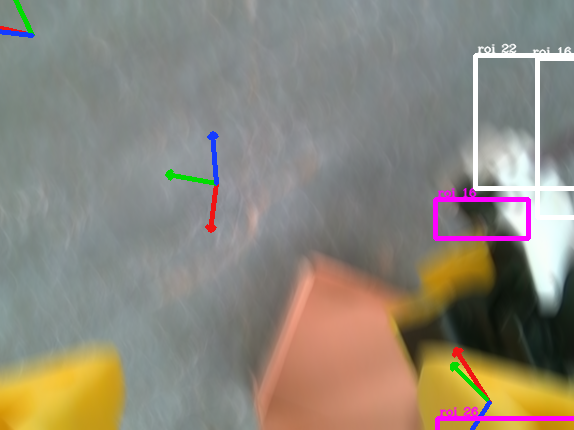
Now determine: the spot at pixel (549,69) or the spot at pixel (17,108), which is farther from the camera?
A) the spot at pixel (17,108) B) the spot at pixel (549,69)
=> B)
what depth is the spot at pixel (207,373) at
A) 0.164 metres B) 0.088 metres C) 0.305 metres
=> C)
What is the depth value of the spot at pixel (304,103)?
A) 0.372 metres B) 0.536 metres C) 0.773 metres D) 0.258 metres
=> A)
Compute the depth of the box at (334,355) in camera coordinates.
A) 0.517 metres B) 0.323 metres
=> B)
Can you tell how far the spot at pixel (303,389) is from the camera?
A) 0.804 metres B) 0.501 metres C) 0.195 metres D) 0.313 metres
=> D)
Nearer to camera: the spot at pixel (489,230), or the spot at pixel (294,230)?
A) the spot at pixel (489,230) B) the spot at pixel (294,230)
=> A)
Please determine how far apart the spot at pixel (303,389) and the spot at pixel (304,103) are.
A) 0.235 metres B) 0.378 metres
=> A)
